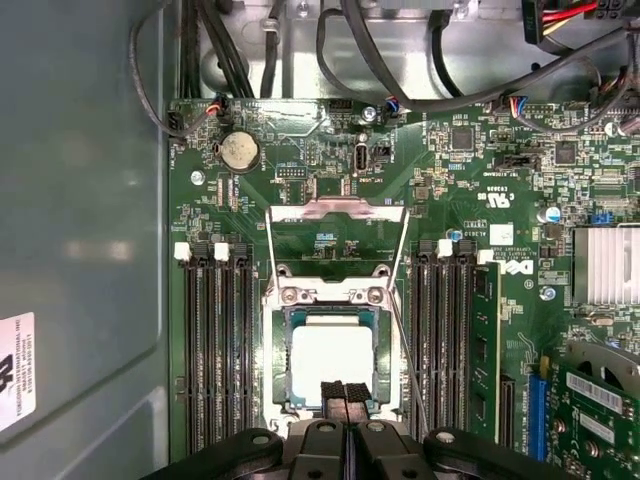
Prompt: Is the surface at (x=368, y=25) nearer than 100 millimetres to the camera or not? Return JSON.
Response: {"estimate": false}

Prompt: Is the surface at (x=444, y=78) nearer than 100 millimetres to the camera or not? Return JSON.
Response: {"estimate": false}

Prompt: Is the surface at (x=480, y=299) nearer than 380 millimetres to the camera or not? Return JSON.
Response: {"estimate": true}

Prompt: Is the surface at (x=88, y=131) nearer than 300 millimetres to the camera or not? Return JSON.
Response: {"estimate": true}

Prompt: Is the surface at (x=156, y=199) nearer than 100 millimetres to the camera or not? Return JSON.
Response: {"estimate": false}

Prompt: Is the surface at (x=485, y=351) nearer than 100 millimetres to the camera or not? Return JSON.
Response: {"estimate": false}

